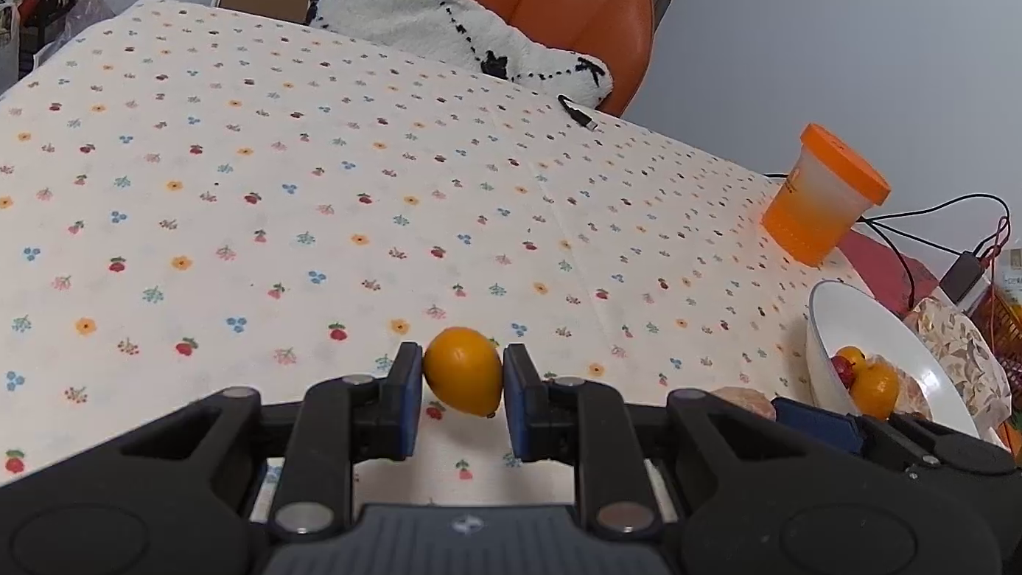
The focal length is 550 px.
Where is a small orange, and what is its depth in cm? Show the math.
Location: (460, 361)
Edge pixels: (454, 408), (474, 330)
Apparent size = sqrt((474 - 454)^2 + (408 - 330)^2) = 81 px
Real size ≈ 2.3 cm
Distance from the camera = focal length * real size / apparent size = 550 * 2.3 / 81 = 15.6 cm
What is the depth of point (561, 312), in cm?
25.6
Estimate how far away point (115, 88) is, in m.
0.258
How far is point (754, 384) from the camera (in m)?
0.267
